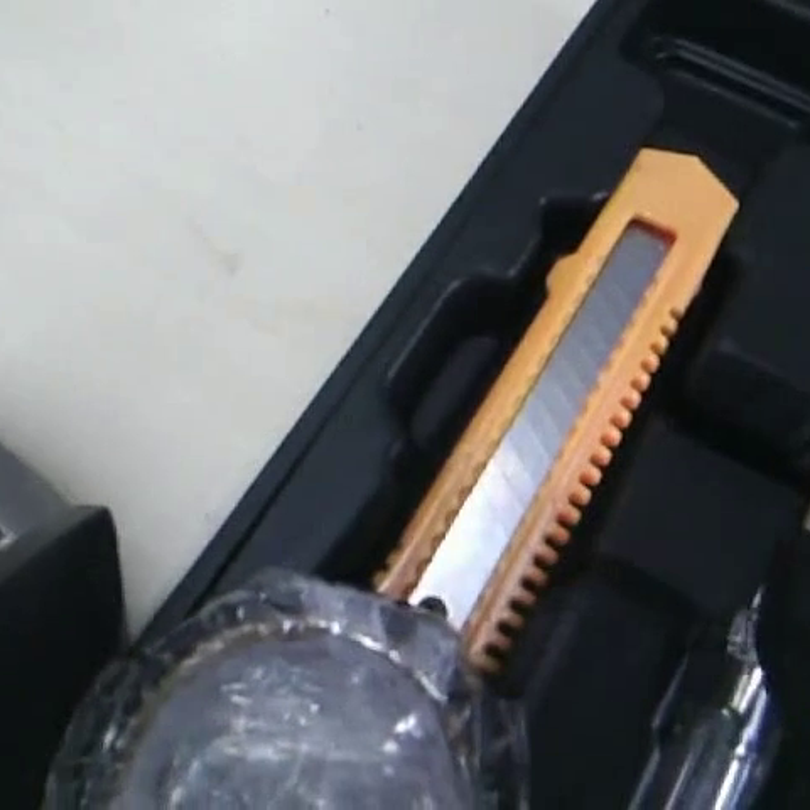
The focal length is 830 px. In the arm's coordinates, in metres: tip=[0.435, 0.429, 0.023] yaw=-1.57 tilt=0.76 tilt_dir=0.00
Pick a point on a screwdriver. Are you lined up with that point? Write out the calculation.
Screwdriver: pixel (711, 763)
Where the gripper would land if it went straight down: (428, 623)
Error right in the picture ≈ 0.043 m
Error up in the picture ≈ -0.020 m
Picture right, in the arm's axes = (cos(yaw), sin(yaw)) = (cos(-1.57), sin(-1.57)) = (0.001, -1.000)
Picture up, in the arm's axes = (-sin(yaw), cos(yaw)) = (1.000, 0.001)
Move = error right × picture right + error up × picture up = 0.043 × (0.001, -1.000) + (-0.020) × (1.000, 0.001) = (-0.020, -0.043) m
New position = tip + move = (0.435, 0.429) + (-0.020, -0.043) = (0.415, 0.386) m
Distance to move = √((-0.020)² + (-0.043)²) = 0.047 m
Lined up (within 0.02 m)? 0.047 ≥ 0.02, so no
